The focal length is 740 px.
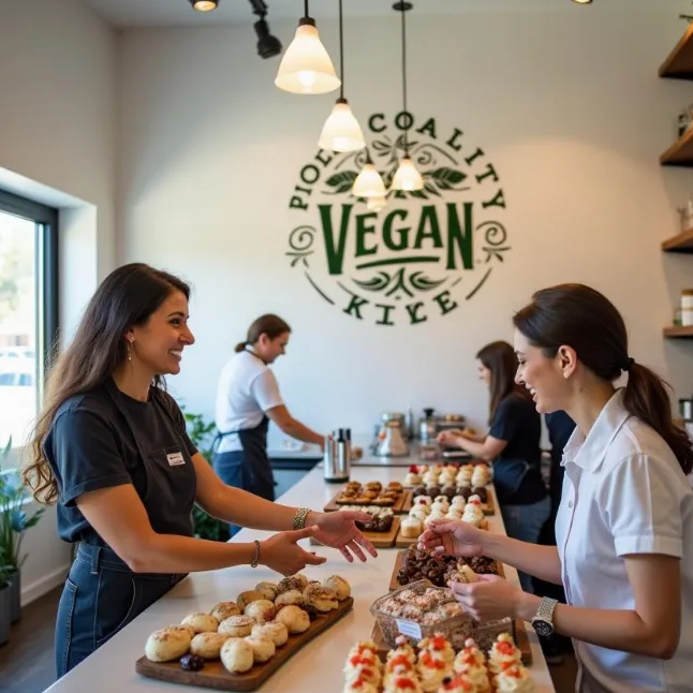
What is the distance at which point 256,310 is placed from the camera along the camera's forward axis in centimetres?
511

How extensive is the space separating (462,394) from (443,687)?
388 cm

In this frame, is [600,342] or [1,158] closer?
[600,342]

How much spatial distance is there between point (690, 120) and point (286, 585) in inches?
156

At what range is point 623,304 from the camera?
477 centimetres

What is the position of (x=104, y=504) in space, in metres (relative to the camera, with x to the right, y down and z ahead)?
(-0.53, 0.35, 1.61)

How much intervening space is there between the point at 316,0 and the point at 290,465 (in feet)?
9.63

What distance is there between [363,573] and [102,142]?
3916mm

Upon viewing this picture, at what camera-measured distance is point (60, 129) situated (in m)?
4.44

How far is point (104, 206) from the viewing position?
506 centimetres

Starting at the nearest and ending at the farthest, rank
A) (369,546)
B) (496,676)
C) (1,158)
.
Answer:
(496,676) → (369,546) → (1,158)

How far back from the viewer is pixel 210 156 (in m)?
5.16

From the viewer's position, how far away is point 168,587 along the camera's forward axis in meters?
1.94

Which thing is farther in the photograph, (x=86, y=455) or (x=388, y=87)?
(x=388, y=87)

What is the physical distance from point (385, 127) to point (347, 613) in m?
3.89

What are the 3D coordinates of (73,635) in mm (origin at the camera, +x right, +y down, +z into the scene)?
(-655, 694, 1766)

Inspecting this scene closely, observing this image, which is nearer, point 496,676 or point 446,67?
point 496,676

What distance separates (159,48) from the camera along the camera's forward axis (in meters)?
5.20

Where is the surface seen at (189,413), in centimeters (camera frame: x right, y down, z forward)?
(-110, 47, 517)

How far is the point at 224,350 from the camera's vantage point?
5.15m

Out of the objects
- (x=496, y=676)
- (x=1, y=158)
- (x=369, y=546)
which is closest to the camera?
(x=496, y=676)

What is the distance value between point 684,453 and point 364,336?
3.71 m

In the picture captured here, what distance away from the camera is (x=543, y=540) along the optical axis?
11.5 ft
